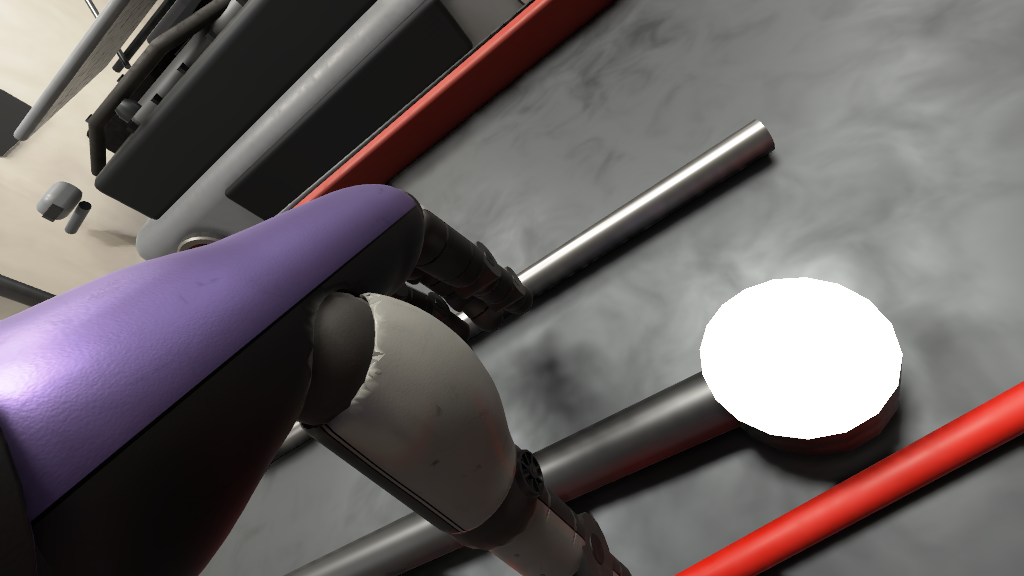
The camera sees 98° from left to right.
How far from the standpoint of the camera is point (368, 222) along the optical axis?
0.160m

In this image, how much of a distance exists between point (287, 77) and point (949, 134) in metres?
2.258

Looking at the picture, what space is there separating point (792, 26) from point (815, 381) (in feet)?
1.106

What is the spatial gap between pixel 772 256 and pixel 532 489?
0.241 meters

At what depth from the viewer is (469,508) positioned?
5.70 inches

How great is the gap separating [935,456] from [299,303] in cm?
26.7

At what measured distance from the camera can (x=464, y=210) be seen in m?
0.554

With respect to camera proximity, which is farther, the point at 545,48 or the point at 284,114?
the point at 284,114

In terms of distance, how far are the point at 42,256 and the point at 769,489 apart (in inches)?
164.02

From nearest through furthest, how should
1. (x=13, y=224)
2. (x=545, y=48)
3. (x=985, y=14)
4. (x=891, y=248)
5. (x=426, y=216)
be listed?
(x=426, y=216)
(x=891, y=248)
(x=985, y=14)
(x=545, y=48)
(x=13, y=224)

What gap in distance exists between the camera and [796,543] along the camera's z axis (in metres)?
0.213

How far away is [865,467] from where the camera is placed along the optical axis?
223mm

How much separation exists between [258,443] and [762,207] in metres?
0.341

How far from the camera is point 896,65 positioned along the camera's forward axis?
0.317m

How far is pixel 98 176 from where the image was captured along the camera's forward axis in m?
2.168

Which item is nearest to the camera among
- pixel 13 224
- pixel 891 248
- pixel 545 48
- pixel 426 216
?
pixel 426 216

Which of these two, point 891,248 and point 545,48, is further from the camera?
point 545,48

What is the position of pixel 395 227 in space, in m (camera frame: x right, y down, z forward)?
(-0.046, -0.024, 0.175)

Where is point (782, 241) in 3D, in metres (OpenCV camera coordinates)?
(0.184, -0.032, 0.303)

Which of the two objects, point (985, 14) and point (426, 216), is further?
point (985, 14)

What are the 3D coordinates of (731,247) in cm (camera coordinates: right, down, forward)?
(15.9, -2.9, 32.3)

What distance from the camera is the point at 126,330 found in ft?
0.268

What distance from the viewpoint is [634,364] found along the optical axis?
0.322m
